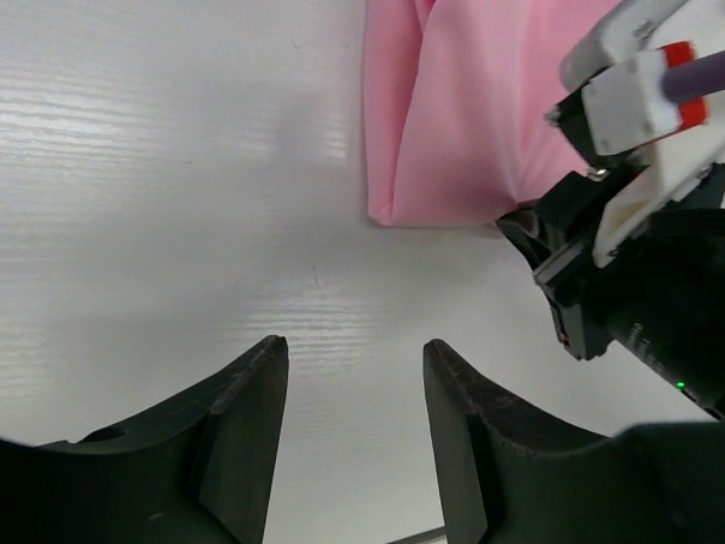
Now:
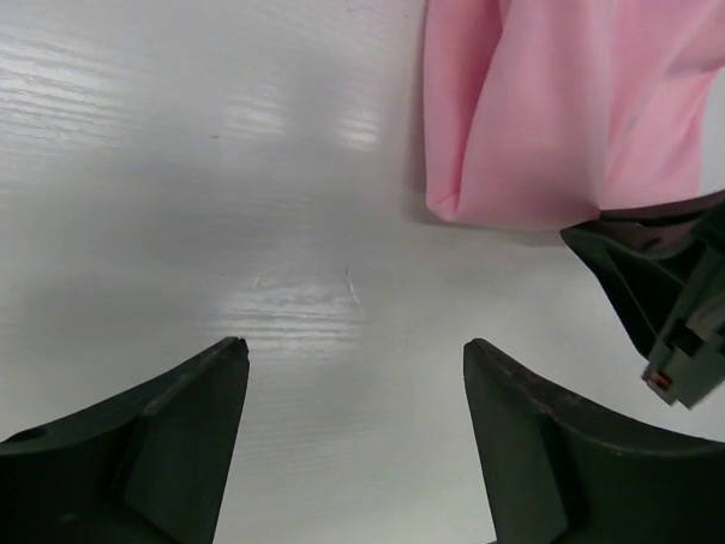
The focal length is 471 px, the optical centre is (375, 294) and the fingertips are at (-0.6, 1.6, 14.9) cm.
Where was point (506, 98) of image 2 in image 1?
[430, 113]
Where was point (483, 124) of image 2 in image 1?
[413, 137]
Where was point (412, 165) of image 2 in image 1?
[363, 177]
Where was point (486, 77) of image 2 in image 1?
[414, 95]
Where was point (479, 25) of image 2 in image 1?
[406, 50]
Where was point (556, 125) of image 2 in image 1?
[468, 128]
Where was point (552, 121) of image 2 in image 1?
[465, 126]
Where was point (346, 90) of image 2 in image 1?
[300, 117]
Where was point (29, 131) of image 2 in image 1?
[39, 170]
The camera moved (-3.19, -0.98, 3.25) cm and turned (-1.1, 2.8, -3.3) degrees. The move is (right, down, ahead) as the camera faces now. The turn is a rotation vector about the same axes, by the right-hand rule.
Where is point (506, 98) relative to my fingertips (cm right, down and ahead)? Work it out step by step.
In image 1: (430, 113)
Lens distortion: small
Corrected for the turn = (430, 113) rotated by (1.1, -2.8, 3.3) degrees = (418, 106)
Disparity in x = 418 - 506 = -88 px
Pixels from centre = 418 - 375 = 43 px
Depth = (focal length * move right - pixels from centre * move ahead) / disparity = (471 * (-3.19) - 43 * 3.25) / (-88) = (-1502.49 - 139.75) / (-88) = -1642.24 / (-88) = 18.7 cm
Right of the camera = (x - centre x) * depth / focal length = (506 - 375) * 18.7 / 471 = 5.2 cm
Down from the camera = (y - centre y) * depth / focal length = (98 - 294) * 18.7 / 471 = -7.8 cm
Offset = (right, down, depth) - fingertips = (5.2, -7.8, 18.7) - (-0.6, 1.6, 14.9) = (5.8, -9.4, 3.8) cm
Would closing now pinch that exact spot? no
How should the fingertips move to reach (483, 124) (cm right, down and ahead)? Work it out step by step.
In image 1: (413, 137)
Lens distortion: small
Corrected for the turn = (413, 137) rotated by (1.1, -2.8, 3.3) degrees = (399, 129)
Disparity in x = 399 - 483 = -84 px
Pixels from centre = 399 - 375 = 24 px
Depth = (focal length * move right - pixels from centre * move ahead) / disparity = (471 * (-3.19) - 24 * 3.25) / (-84) = (-1502.49 - 78) / (-84) = -1580.49 / (-84) = 18.8 cm
Right of the camera = (x - centre x) * depth / focal length = (483 - 375) * 18.8 / 471 = 4.3 cm
Down from the camera = (y - centre y) * depth / focal length = (124 - 294) * 18.8 / 471 = -6.8 cm
Offset = (right, down, depth) - fingertips = (4.3, -6.8, 18.8) - (-0.6, 1.6, 14.9) = (4.9, -8.4, 3.9) cm
Would closing now pinch that exact spot? no
